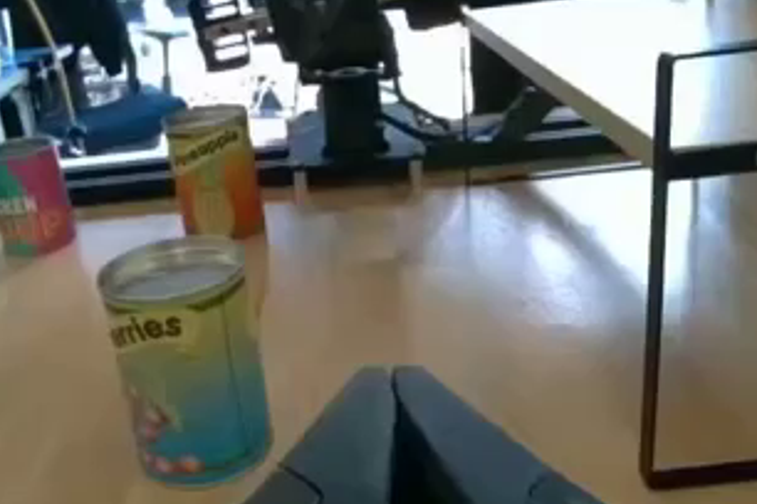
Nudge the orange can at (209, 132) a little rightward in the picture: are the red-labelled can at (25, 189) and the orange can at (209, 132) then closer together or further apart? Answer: Further apart
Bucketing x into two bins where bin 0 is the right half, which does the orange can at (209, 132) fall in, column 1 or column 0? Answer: Column 1
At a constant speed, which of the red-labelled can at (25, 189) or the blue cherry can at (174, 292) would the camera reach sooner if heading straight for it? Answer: The blue cherry can
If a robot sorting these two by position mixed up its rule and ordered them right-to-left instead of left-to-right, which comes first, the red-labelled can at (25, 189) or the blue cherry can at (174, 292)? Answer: The blue cherry can
